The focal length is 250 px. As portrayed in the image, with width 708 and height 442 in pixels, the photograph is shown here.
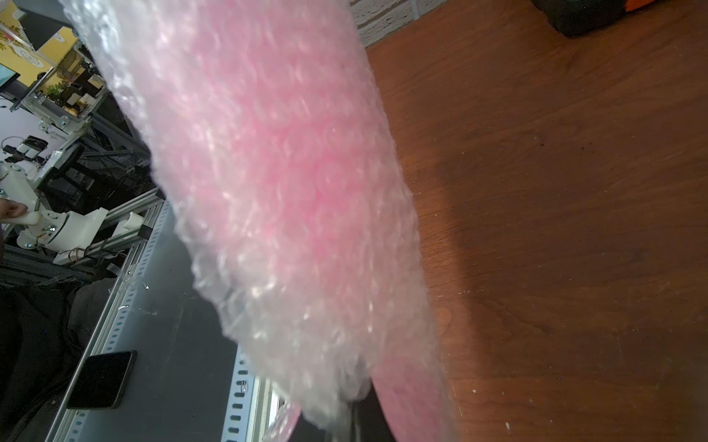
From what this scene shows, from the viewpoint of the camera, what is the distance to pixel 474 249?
0.827ft

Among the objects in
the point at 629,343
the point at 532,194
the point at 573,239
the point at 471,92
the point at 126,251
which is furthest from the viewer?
the point at 126,251

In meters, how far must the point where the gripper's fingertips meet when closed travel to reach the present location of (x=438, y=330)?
0.176

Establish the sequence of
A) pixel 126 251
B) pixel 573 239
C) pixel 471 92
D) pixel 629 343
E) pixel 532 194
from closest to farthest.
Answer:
pixel 629 343
pixel 573 239
pixel 532 194
pixel 471 92
pixel 126 251

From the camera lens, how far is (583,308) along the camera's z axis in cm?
19.5

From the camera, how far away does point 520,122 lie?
0.282m

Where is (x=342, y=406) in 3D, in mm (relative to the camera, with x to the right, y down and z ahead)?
(0, 48, 67)

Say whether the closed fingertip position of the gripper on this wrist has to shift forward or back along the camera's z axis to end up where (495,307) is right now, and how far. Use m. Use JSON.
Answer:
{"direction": "forward", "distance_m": 0.129}

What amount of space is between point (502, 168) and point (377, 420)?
284 mm

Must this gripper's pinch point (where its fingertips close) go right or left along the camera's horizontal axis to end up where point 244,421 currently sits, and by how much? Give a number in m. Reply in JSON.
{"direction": "left", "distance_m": 0.127}

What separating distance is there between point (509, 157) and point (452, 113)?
0.323 ft

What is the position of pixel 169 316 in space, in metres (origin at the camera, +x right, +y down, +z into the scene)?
(-0.325, 0.171, 0.460)

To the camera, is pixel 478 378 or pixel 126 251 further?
pixel 126 251

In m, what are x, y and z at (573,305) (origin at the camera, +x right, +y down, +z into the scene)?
(0.185, 0.065, 0.199)

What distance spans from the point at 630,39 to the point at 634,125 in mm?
105

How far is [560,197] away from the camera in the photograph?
233mm

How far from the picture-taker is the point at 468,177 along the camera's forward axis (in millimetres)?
286

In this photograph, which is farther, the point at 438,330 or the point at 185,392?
the point at 185,392

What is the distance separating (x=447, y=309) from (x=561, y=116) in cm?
22.5

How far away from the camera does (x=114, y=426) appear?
1.351 feet

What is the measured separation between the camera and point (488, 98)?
315 millimetres

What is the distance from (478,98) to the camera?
0.322m

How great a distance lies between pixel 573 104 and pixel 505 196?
0.385ft

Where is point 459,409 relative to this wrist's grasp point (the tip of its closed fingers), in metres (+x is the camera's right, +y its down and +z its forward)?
(0.092, 0.099, 0.113)

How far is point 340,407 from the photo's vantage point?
6.7cm

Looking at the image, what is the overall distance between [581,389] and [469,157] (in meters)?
0.218

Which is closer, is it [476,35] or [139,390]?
[476,35]
